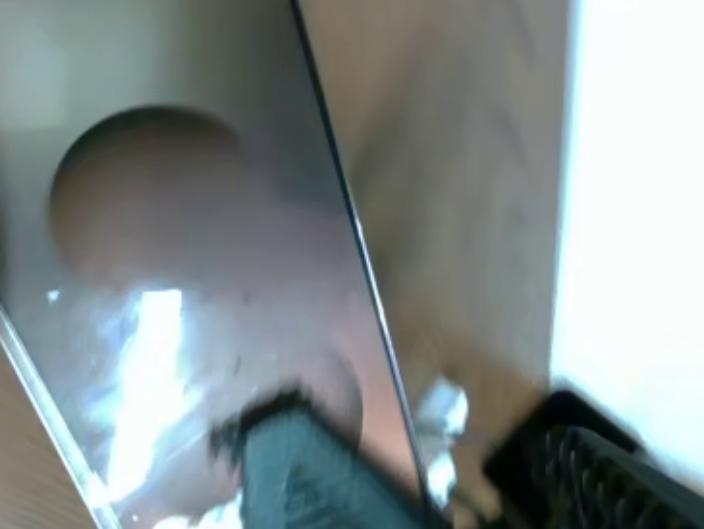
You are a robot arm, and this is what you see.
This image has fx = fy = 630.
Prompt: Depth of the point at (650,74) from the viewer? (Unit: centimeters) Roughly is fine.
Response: about 48 cm

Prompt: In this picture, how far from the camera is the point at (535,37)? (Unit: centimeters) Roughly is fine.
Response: about 44 cm

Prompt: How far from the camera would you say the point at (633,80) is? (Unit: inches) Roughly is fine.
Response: about 19 in

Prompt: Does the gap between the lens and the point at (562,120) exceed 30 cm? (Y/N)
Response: Y

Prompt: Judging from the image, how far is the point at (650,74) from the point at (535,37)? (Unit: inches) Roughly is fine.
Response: about 4 in

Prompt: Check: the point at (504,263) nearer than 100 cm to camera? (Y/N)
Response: Y

